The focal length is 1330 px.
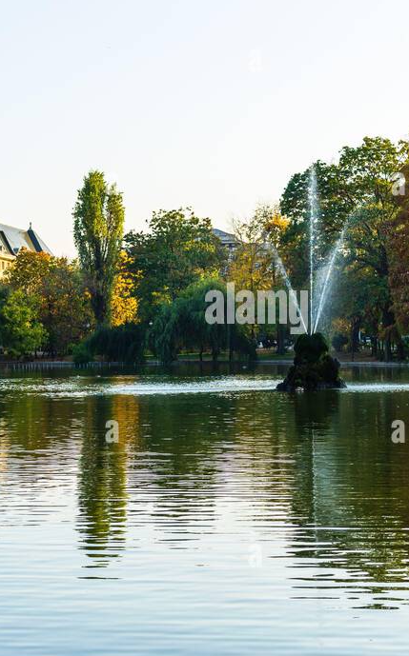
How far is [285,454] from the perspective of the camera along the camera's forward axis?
24.4 metres

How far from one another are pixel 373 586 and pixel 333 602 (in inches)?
31.3

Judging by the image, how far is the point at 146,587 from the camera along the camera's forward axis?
11.4 m

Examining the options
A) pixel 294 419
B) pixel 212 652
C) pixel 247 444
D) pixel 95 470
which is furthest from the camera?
pixel 294 419

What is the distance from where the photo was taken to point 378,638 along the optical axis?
9.36m

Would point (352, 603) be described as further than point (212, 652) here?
Yes

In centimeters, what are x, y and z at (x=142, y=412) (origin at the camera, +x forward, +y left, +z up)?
(3881, 180, -247)

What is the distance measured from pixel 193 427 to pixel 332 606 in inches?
857

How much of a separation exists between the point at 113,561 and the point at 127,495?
5.54m

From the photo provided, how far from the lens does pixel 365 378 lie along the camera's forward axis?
62.1 metres

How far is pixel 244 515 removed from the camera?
638 inches

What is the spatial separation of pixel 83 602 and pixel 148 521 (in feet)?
16.3

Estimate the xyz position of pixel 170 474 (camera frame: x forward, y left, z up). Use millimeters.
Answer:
(21153, 544, -2333)

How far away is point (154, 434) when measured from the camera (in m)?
30.0

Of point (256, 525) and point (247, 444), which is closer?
point (256, 525)

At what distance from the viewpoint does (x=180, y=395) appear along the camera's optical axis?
162 feet

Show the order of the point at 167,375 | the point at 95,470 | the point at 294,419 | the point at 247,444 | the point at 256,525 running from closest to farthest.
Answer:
the point at 256,525 < the point at 95,470 < the point at 247,444 < the point at 294,419 < the point at 167,375

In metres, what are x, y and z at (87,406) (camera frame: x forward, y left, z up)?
(43.05, 3.77, -2.52)

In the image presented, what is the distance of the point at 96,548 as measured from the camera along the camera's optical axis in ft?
44.8

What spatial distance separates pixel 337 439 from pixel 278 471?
6.58 m

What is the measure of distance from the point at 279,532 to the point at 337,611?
438 cm

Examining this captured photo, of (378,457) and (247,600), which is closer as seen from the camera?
(247,600)

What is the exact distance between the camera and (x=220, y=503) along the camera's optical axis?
17.4 meters
